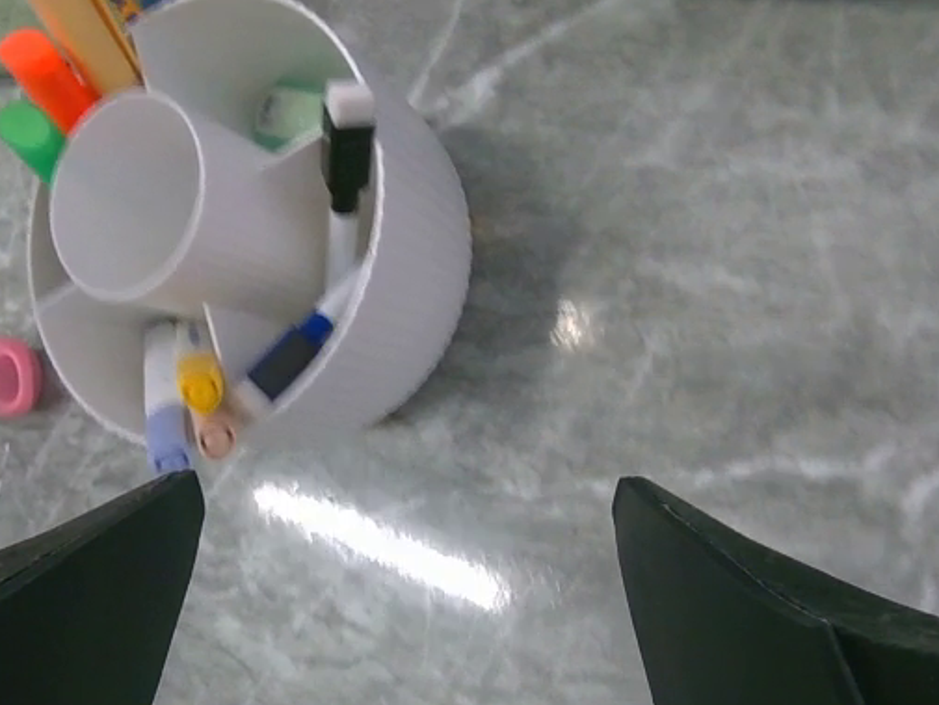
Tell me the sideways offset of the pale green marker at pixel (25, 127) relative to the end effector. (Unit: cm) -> left: 11.9
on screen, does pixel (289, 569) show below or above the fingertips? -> below
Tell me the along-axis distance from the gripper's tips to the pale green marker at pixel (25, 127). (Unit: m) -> 0.124
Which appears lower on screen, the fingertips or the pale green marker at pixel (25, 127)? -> the fingertips
